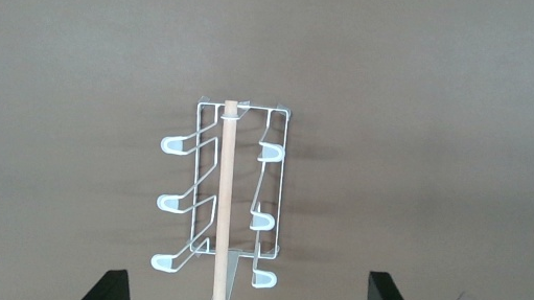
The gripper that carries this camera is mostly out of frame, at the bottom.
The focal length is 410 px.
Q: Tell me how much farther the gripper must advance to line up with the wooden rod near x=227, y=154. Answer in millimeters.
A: 269
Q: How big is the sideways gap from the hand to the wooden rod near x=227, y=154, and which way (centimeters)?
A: left by 4.0
